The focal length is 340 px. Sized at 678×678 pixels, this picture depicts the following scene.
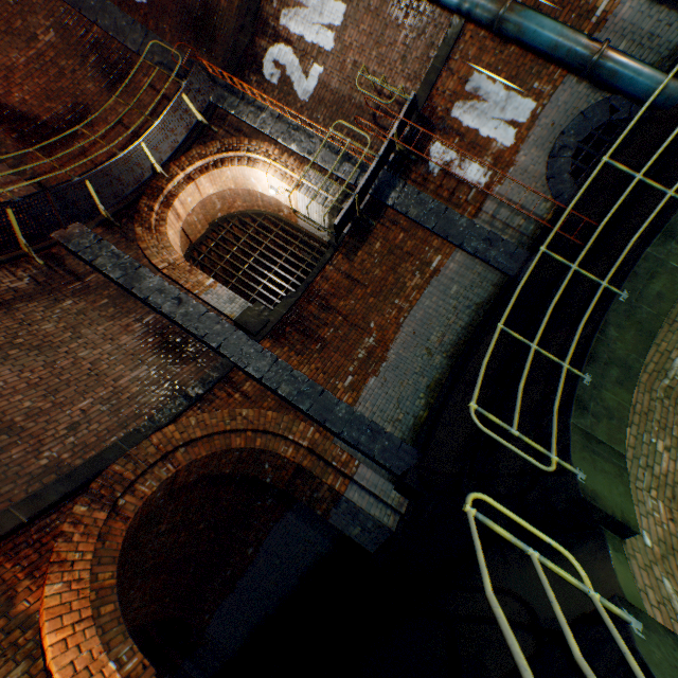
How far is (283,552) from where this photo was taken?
8.66 meters

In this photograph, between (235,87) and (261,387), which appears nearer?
(261,387)

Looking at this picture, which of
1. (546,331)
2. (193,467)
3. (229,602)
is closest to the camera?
(193,467)

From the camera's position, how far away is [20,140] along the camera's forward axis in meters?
8.39

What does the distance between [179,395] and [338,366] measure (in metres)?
3.29

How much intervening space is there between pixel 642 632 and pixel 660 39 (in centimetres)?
944

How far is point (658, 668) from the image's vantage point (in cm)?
204

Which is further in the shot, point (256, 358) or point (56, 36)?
point (56, 36)

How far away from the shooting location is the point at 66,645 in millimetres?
3207

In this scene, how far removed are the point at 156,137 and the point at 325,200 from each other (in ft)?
14.6

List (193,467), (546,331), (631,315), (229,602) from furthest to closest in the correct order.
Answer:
(229,602)
(546,331)
(193,467)
(631,315)

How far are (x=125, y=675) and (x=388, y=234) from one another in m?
8.69

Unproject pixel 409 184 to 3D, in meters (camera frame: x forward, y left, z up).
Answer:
(8.39, -1.74, 3.82)

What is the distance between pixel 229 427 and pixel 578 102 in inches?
383

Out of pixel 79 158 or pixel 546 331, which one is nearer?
pixel 546 331

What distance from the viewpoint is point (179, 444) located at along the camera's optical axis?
5543 mm

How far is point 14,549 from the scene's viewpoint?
3725 mm

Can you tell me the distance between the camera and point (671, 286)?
4.73 m

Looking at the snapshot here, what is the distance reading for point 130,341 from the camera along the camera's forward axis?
22.0ft

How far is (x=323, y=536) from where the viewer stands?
787 centimetres

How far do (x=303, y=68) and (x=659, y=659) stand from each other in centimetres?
1153

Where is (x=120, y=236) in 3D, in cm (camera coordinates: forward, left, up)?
(822, 530, 248)

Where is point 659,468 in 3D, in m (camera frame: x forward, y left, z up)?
(4.32, -4.08, -1.65)
